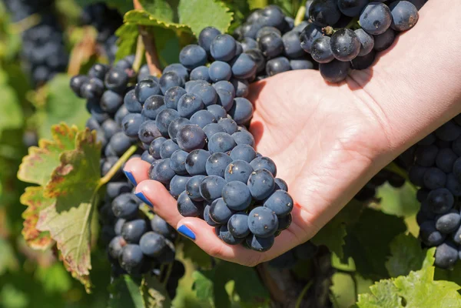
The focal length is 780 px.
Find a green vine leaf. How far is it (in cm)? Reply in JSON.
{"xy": [74, 202], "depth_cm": 49.1}
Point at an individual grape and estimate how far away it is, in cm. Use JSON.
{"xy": [334, 71], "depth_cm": 45.6}
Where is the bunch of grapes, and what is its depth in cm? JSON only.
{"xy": [121, 204], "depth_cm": 49.1}
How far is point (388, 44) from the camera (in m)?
0.454
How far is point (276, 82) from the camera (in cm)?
48.7
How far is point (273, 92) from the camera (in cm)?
48.6
